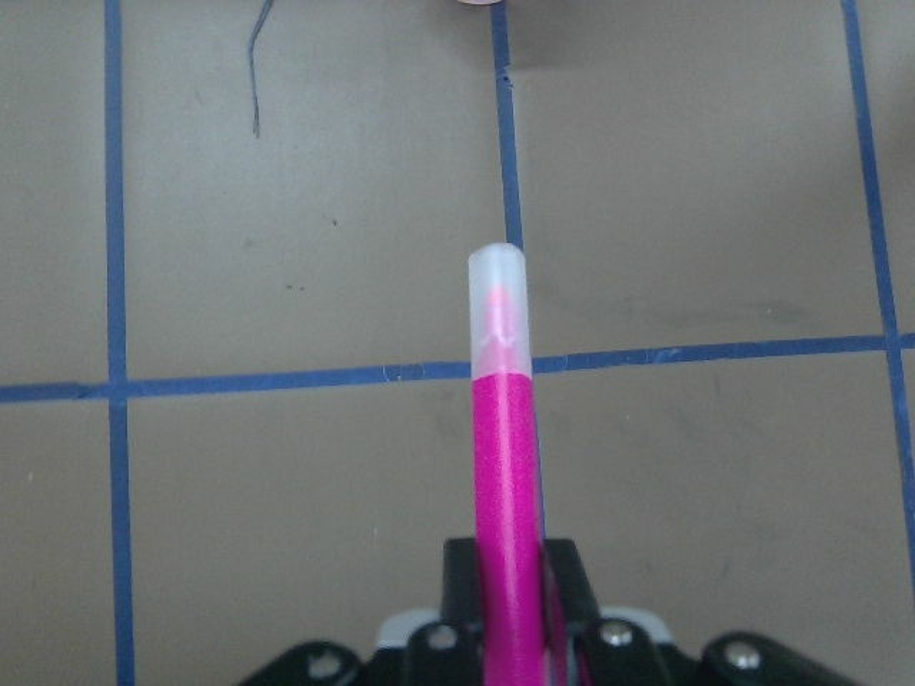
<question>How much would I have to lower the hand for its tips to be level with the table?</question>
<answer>0.240 meters</answer>
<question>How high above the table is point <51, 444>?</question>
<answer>0.000 meters</answer>
